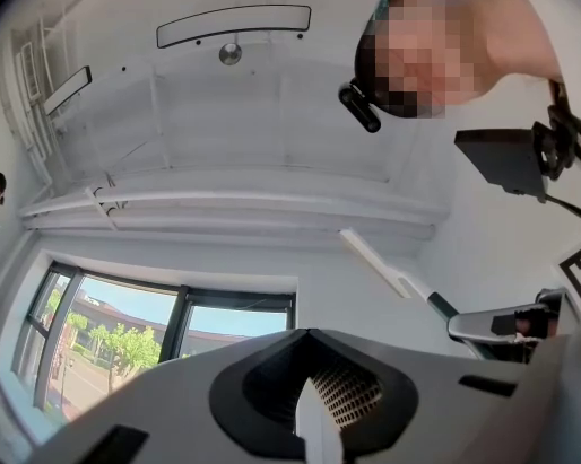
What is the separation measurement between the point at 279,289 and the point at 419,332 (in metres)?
1.014

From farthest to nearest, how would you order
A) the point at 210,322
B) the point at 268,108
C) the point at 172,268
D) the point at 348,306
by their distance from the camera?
the point at 268,108, the point at 210,322, the point at 172,268, the point at 348,306

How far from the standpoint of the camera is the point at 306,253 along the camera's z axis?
1.189m

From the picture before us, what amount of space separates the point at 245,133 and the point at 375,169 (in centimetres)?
147.5

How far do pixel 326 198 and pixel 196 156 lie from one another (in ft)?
5.492

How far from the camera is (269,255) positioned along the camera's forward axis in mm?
1164

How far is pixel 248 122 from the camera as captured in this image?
1.547 meters

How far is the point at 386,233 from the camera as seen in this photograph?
1.065 meters

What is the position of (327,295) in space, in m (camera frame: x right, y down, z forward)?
(0.223, 0.387, 0.979)

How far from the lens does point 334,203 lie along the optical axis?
927 mm

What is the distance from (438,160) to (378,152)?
76.0cm

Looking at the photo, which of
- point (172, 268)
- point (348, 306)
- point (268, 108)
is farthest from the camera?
point (268, 108)

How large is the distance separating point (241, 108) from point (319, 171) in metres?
1.026

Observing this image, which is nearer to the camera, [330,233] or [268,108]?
[330,233]

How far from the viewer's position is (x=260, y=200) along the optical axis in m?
0.936

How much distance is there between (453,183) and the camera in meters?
0.852

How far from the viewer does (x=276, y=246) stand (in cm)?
120.1

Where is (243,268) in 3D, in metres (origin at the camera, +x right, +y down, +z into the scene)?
(-0.311, 0.234, 1.092)

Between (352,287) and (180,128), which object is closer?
(352,287)

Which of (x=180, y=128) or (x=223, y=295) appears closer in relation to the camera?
(x=223, y=295)

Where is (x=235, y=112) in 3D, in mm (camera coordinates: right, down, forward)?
(-541, -1164, 1476)

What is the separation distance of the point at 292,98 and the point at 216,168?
1.053 m

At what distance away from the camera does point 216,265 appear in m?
1.094
